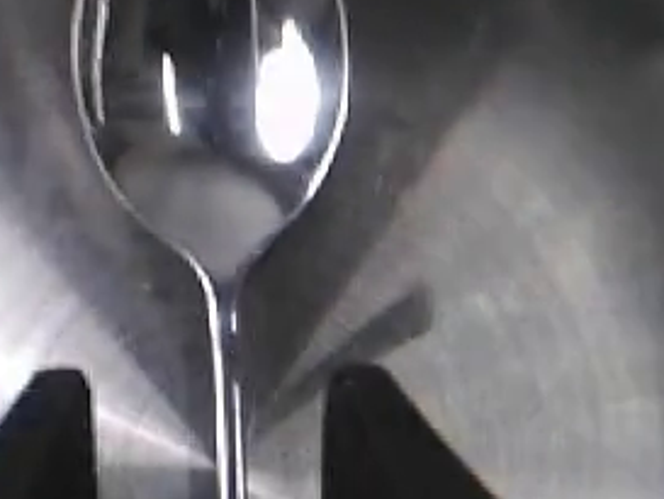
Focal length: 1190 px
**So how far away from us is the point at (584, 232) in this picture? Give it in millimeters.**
191 millimeters

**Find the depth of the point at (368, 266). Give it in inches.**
7.5 inches

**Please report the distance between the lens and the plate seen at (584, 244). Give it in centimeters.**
19.1 centimeters

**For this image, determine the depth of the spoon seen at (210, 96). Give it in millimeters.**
168 millimeters

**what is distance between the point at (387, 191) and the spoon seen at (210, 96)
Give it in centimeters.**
3.5 centimeters

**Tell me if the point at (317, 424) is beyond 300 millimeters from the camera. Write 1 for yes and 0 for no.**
0

